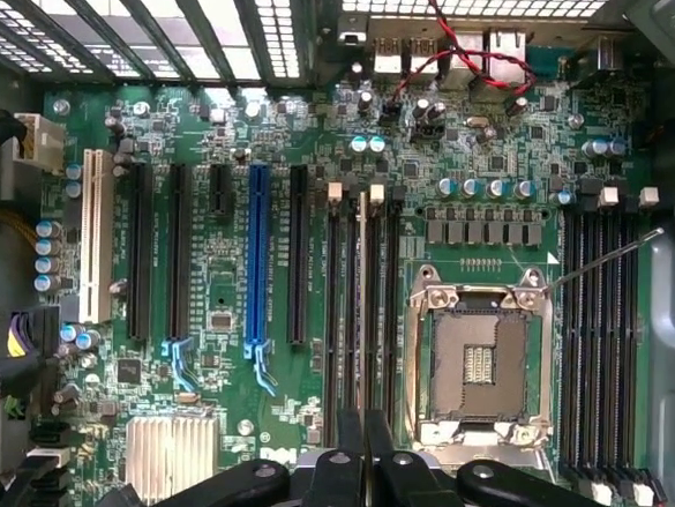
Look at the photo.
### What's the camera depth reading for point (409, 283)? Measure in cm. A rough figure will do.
About 24 cm

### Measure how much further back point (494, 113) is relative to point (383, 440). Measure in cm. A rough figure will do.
About 13 cm

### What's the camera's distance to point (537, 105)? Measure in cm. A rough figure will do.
About 24 cm

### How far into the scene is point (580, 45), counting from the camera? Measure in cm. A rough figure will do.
About 23 cm

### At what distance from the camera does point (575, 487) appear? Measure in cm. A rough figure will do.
About 23 cm

